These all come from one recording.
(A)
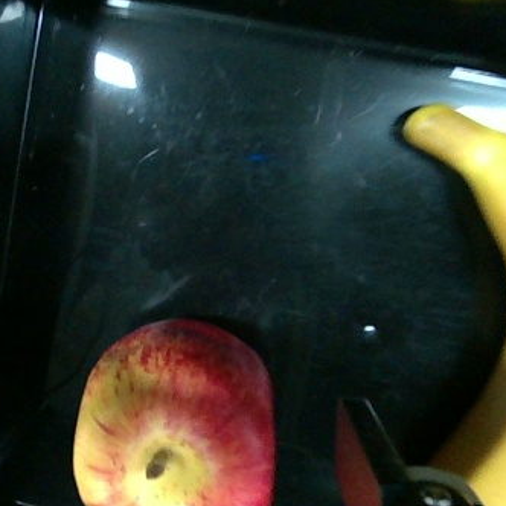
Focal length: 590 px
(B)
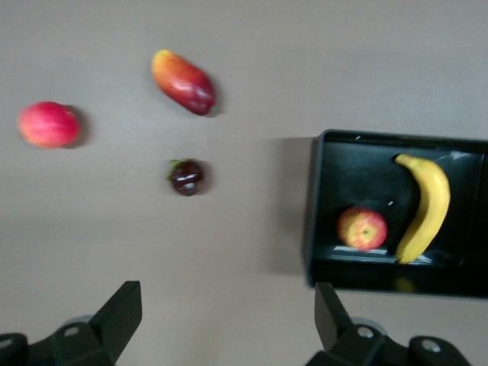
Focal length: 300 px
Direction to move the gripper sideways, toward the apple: right.
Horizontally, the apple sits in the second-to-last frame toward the left.
